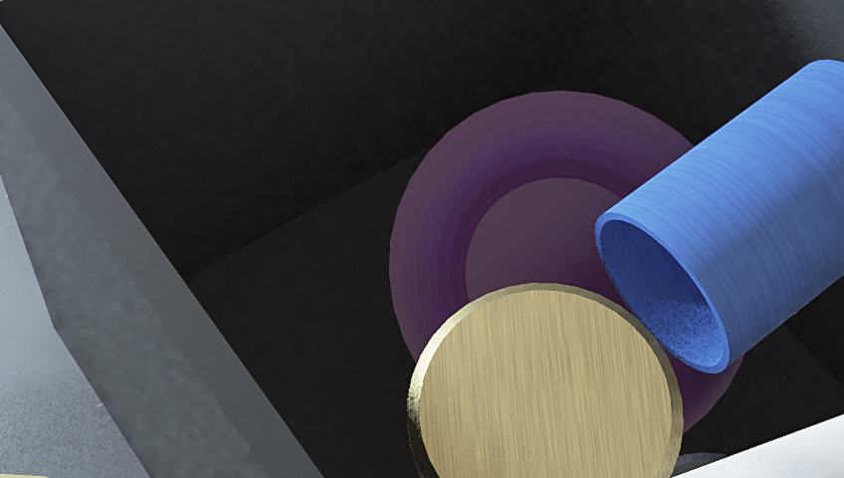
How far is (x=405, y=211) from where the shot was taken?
535mm

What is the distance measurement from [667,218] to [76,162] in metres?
0.194

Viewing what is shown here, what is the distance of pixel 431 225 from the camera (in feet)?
1.774

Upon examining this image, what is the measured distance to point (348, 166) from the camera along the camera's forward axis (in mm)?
662

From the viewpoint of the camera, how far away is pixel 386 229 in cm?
66.7

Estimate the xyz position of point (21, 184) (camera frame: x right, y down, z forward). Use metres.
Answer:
(-0.146, -0.020, 0.492)

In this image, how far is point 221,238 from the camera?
639 mm

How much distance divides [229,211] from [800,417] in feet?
0.921

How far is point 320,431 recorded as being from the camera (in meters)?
0.605

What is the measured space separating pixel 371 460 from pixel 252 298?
0.330ft

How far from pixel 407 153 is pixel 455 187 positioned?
0.475 feet

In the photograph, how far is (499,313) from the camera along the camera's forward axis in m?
0.424

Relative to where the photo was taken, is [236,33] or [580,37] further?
[580,37]

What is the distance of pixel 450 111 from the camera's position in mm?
683

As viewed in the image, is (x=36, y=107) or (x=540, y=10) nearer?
(x=36, y=107)

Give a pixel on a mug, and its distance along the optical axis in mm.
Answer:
(737, 225), 451 mm

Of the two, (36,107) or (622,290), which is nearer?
(36,107)

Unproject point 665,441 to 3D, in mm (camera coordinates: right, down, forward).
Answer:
(73, 61, 406)
